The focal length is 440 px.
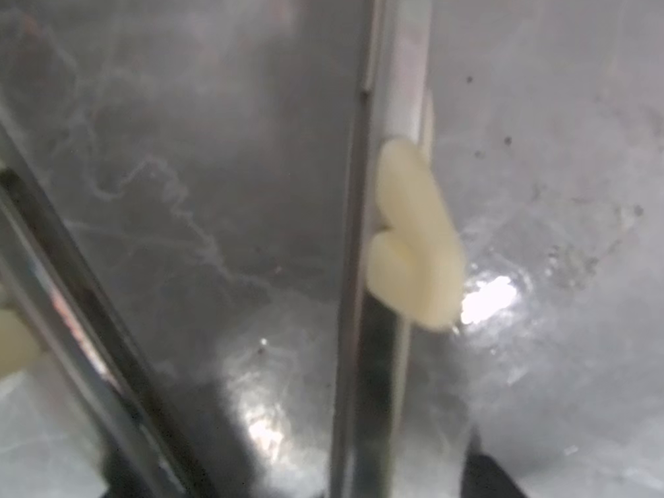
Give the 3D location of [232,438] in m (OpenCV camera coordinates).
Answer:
(-0.021, 0.038, 0.096)

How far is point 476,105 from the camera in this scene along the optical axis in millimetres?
79

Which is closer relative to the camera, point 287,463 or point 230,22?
point 230,22

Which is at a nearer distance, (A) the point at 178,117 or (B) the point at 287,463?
(A) the point at 178,117

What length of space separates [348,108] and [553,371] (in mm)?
65

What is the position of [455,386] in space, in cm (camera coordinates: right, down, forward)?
(2.5, 2.6, 9.5)

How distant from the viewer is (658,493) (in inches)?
4.15

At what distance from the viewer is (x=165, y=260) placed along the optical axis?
0.275ft

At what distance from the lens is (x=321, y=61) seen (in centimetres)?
7.5

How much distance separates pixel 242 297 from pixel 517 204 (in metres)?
0.06

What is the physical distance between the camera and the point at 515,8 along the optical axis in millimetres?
74

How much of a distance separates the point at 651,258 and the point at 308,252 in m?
0.07

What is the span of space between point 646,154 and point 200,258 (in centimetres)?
8.4

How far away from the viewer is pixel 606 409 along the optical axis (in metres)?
0.10

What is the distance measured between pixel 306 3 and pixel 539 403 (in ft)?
0.28

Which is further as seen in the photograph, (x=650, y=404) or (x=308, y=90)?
(x=650, y=404)

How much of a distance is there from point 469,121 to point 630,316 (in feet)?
0.16

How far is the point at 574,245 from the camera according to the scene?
8.7 cm

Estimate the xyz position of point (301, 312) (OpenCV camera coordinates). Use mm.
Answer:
(-6, 12, 88)

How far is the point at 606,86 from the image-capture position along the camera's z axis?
0.08m

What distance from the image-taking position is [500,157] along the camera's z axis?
0.268 feet
